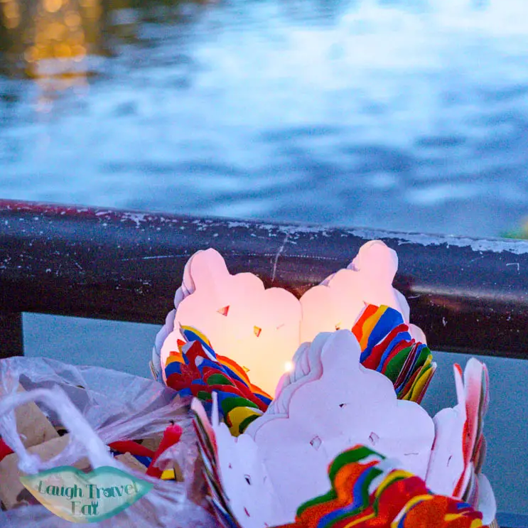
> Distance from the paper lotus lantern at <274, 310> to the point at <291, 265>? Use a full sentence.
The point at <291, 265> and the paper lotus lantern at <274, 310> are 8.3 cm apart.
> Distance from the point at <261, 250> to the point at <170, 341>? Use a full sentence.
The point at <170, 341> and the point at <261, 250> are 13.1 cm apart.
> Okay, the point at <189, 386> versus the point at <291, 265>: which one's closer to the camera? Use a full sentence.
In the depth comparison of the point at <189, 386> and the point at <291, 265>, the closer one is the point at <189, 386>.
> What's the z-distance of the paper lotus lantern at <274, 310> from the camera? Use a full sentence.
The estimated depth of the paper lotus lantern at <274, 310> from the camera is 81.2 cm.
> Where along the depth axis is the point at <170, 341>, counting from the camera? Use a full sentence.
From where the picture was taken, the point at <170, 341> is about 78.9 cm away.
